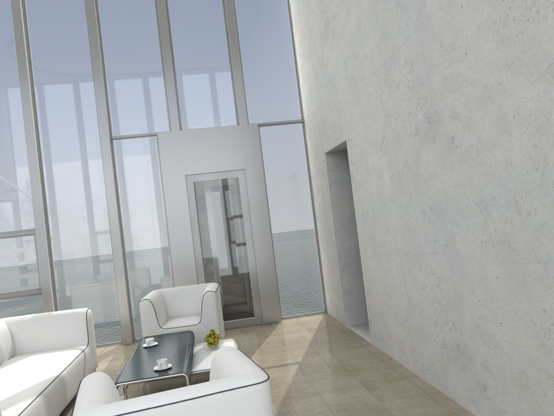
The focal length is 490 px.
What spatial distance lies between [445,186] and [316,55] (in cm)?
322

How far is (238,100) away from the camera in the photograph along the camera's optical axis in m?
6.61

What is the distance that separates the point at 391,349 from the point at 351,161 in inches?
72.7

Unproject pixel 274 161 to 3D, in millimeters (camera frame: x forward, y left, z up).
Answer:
(6758, 34, 644)

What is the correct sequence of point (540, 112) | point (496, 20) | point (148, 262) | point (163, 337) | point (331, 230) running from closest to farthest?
point (540, 112)
point (496, 20)
point (163, 337)
point (331, 230)
point (148, 262)

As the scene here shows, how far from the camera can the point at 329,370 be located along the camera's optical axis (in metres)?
4.28

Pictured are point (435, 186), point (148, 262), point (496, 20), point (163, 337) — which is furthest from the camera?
point (148, 262)

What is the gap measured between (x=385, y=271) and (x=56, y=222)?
4.34 metres

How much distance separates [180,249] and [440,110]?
4.23 metres

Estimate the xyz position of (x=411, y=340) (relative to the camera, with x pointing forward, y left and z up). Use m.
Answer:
(3.94, -1.08, -1.07)

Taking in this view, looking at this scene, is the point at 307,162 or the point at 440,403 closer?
the point at 440,403

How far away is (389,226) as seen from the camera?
4.12 meters

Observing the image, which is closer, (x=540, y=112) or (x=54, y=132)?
(x=540, y=112)

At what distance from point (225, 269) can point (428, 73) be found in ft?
13.5

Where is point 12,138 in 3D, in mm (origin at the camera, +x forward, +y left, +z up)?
(6274, 3420, 904)

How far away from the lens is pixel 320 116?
5.91 metres

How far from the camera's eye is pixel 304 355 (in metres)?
4.81

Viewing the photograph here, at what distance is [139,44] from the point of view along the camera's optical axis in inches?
258

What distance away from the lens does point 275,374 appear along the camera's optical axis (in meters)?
4.34

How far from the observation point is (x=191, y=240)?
644cm

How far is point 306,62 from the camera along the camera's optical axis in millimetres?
6305

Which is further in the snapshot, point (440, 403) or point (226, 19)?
point (226, 19)

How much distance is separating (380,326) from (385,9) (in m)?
2.79
